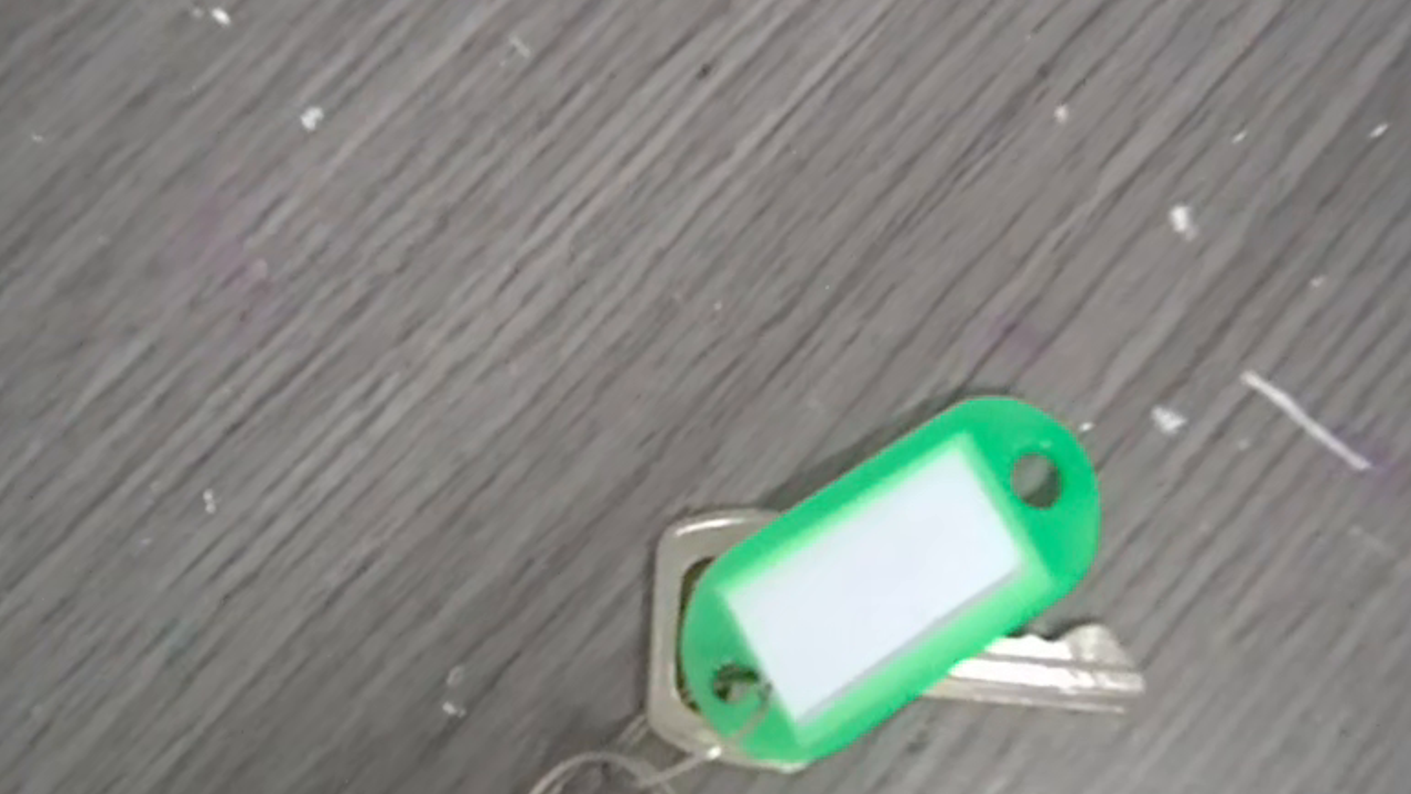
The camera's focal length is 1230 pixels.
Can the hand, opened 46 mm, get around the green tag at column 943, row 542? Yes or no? yes
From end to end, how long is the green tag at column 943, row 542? 49 mm
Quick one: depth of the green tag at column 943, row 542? 129 mm
